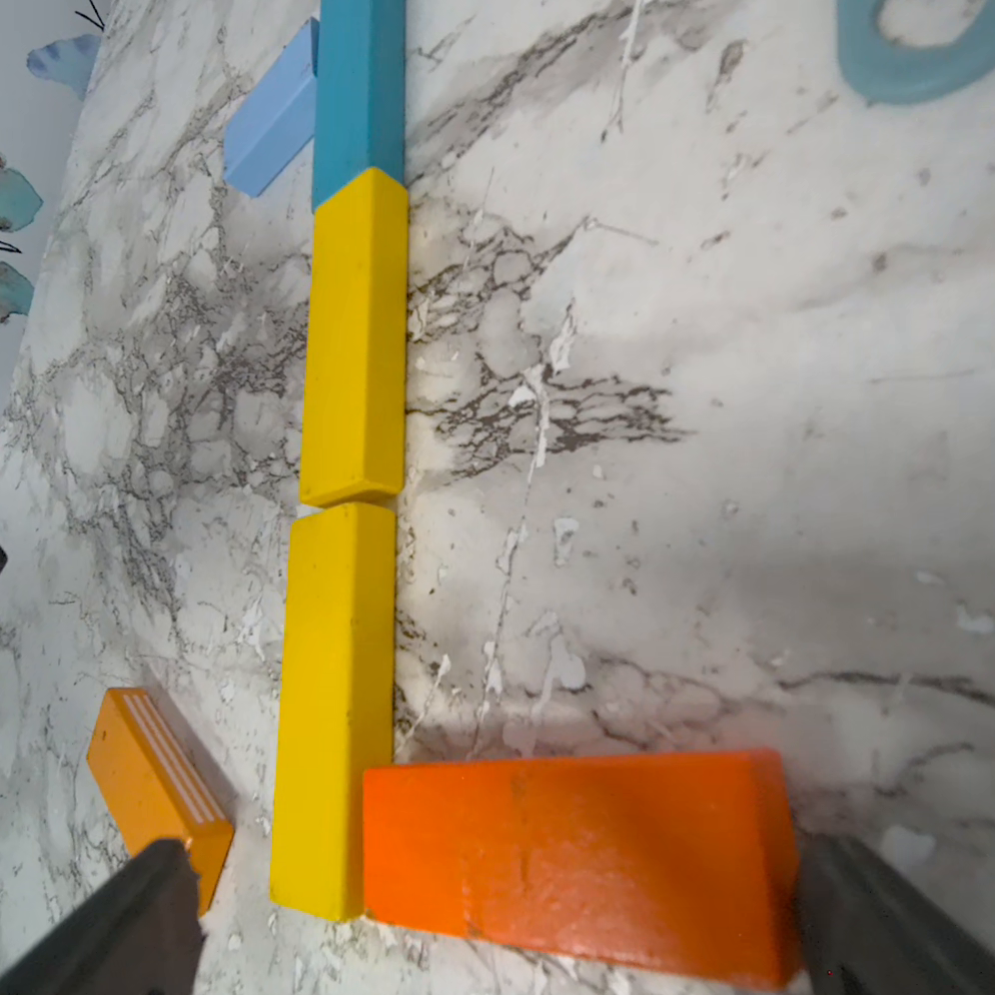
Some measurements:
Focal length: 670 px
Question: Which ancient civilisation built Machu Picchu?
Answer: The Inca

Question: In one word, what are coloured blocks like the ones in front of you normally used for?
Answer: Building

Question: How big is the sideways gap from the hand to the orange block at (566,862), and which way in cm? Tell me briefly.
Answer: Maybe 1.3 cm to the right.

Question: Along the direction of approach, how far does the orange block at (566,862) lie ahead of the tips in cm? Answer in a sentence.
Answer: It's 1.4 cm.

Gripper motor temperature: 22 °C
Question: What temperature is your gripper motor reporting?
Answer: 22 °C

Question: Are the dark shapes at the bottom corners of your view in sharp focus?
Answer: No, they look blurry compared with the blocks and the marbled surface.

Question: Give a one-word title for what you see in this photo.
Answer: Blocks

